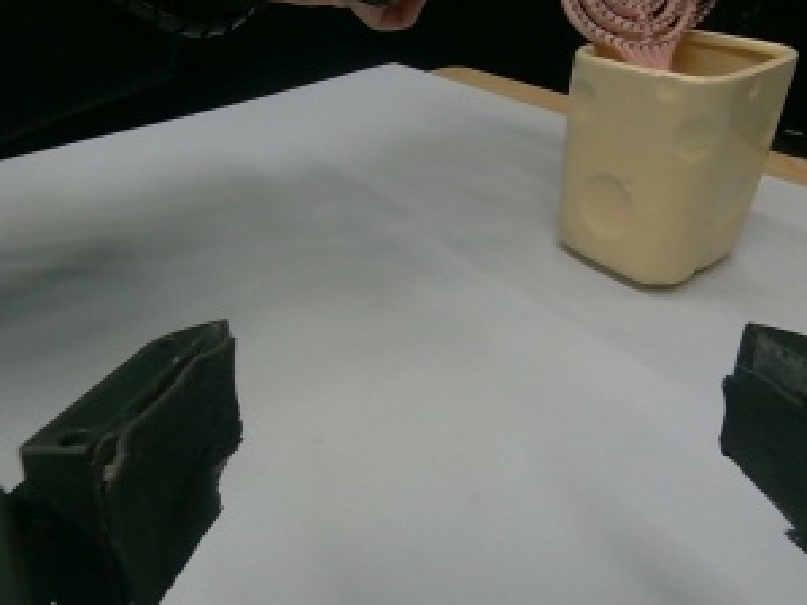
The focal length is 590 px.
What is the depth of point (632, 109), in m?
0.263
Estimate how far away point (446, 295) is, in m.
0.316
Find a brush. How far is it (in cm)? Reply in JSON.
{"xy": [638, 28], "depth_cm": 27.9}
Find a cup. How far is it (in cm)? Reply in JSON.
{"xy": [668, 160], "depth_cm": 26.1}
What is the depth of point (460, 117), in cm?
53.3
